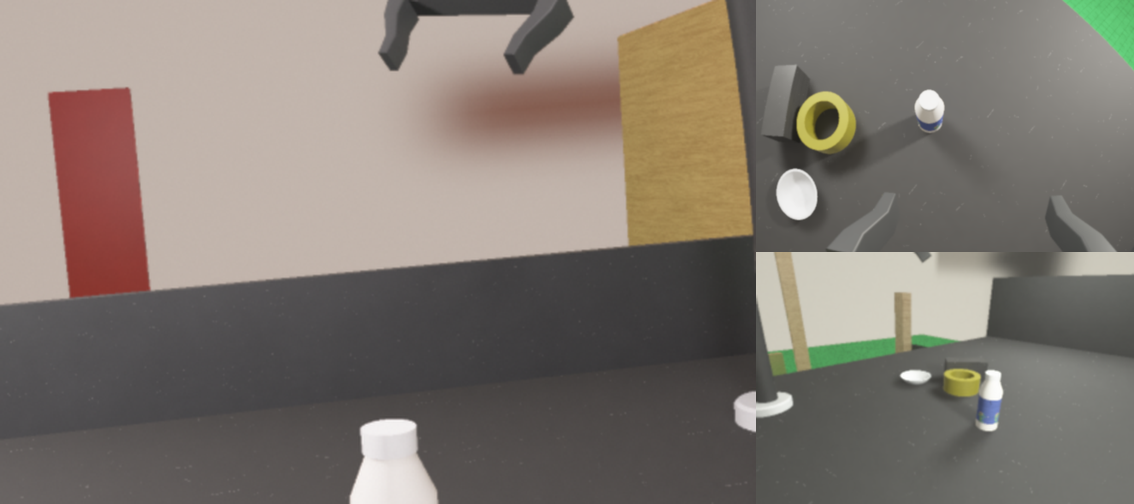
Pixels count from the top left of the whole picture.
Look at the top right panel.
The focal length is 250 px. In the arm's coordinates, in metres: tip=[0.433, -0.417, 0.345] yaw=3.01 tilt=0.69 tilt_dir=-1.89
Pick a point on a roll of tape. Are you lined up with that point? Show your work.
Roll of tape: pixel (811, 118)
Where the gripper would land if lowered straight down: (946, 194)
Error right in the picture ≈ -0.281 m
Error up in the picture ≈ 0.123 m
Picture right, in the arm's axes = (cos(yaw), sin(yaw)) = (cos(3.01), sin(3.01)) = (-0.991, 0.131)
Picture up, in the arm's axes = (-sin(yaw), cos(yaw)) = (-0.131, -0.991)
Move = error right * picture right + error up * picture up = -0.281 * (-0.991, 0.131) + 0.123 * (-0.131, -0.991) = (0.262, -0.159) m
New position = tip + move = (0.433, -0.417) + (0.262, -0.159) = (0.695, -0.576) m
Distance to move = sqrt(0.262^2 + (-0.159)^2) = 0.306 m
Lined up (within 0.02 m)? 0.306 >= 0.02, so no
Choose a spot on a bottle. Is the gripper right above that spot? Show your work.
Bottle: pixel (929, 111)
Where the gripper would land if lowered straight down: (946, 194)
Error right in the picture ≈ -0.037 m
Error up in the picture ≈ 0.127 m
Picture right, in the arm's axes = (cos(yaw), sin(yaw)) = (cos(3.01), sin(3.01)) = (-0.991, 0.131)
Picture up, in the arm's axes = (-sin(yaw), cos(yaw)) = (-0.131, -0.991)
Move = error right * picture right + error up * picture up = -0.037 * (-0.991, 0.131) + 0.127 * (-0.131, -0.991) = (0.020, -0.131) m
New position = tip + move = (0.433, -0.417) + (0.020, -0.131) = (0.453, -0.548) m
Distance to move = sqrt(0.020^2 + (-0.131)^2) = 0.133 m
Lined up (within 0.02 m)? 0.133 >= 0.02, so no
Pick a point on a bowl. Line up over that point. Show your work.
Bowl: pixel (796, 194)
Where the gripper would land if lowered straight down: (946, 194)
Error right in the picture ≈ -0.306 m
Error up in the picture ≈ -0.028 m
Picture right, in the arm's axes = (cos(yaw), sin(yaw)) = (cos(3.01), sin(3.01)) = (-0.991, 0.131)
Picture up, in the arm's axes = (-sin(yaw), cos(yaw)) = (-0.131, -0.991)
Move = error right * picture right + error up * picture up = -0.306 * (-0.991, 0.131) + (-0.028) * (-0.131, -0.991) = (0.307, -0.012) m
New position = tip + move = (0.433, -0.417) + (0.307, -0.012) = (0.740, -0.429) m
Distance to move = sqrt(0.307^2 + (-0.012)^2) = 0.307 m
Lined up to begin with (within 0.02 m)? 0.307 >= 0.02, so no
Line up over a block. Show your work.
Block: pixel (785, 104)
Where the gripper would land if lowered straight down: (946, 194)
Error right in the picture ≈ -0.321 m
Error up in the picture ≈ 0.136 m
Picture right, in the arm's axes = (cos(yaw), sin(yaw)) = (cos(3.01), sin(3.01)) = (-0.991, 0.131)
Picture up, in the arm's axes = (-sin(yaw), cos(yaw)) = (-0.131, -0.991)
Move = error right * picture right + error up * picture up = -0.321 * (-0.991, 0.131) + 0.136 * (-0.131, -0.991) = (0.300, -0.177) m
New position = tip + move = (0.433, -0.417) + (0.300, -0.177) = (0.733, -0.594) m
Distance to move = sqrt(0.300^2 + (-0.177)^2) = 0.348 m
Lined up to begin with (within 0.02 m)? 0.348 >= 0.02, so no
